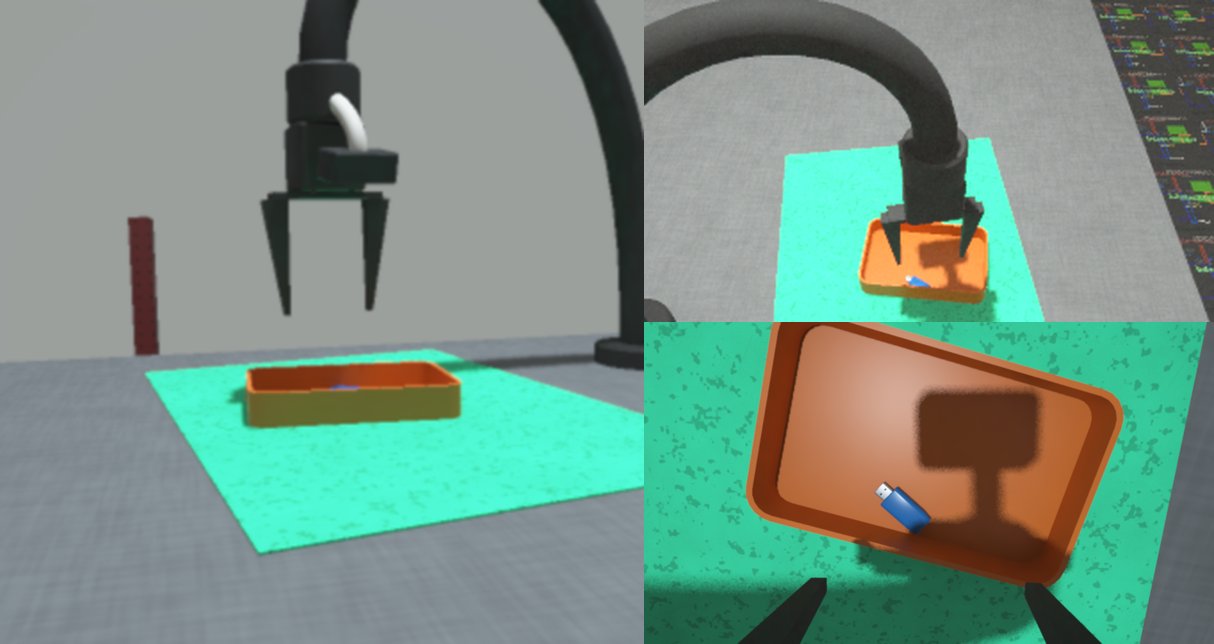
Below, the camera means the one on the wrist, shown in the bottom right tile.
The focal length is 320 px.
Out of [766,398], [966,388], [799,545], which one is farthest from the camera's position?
[799,545]

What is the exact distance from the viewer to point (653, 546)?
0.189 meters

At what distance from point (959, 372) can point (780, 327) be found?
0.085m

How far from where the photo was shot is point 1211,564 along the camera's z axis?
0.625ft

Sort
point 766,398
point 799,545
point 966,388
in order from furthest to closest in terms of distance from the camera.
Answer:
point 799,545, point 966,388, point 766,398

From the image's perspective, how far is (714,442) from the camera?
17.6cm

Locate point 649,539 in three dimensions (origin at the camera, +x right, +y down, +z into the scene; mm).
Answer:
(-165, 34, 189)

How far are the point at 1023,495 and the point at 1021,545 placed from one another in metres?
0.030

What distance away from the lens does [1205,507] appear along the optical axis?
183 mm

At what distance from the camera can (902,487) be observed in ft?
0.582

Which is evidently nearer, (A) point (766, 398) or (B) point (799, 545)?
(A) point (766, 398)

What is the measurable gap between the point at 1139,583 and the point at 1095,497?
6.3 centimetres

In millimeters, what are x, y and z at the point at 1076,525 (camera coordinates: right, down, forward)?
(73, 21, 157)

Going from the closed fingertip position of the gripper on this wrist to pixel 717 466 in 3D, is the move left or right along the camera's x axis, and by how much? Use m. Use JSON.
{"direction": "left", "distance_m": 0.118}

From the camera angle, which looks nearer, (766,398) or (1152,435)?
(766,398)

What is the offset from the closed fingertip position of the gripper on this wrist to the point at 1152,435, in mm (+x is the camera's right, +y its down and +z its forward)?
(123, -62, 60)

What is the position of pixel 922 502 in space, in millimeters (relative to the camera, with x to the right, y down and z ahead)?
(-4, 11, 179)

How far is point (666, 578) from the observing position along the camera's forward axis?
194 millimetres

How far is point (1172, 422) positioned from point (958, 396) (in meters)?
0.116

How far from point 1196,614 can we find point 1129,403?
14.0 cm

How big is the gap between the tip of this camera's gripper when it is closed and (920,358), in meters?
0.112

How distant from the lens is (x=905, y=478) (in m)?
0.176

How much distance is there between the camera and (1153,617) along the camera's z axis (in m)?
0.198

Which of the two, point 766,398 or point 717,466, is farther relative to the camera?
point 717,466

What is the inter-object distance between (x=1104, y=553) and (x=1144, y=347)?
4.49 inches

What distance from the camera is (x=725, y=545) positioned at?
0.189 metres
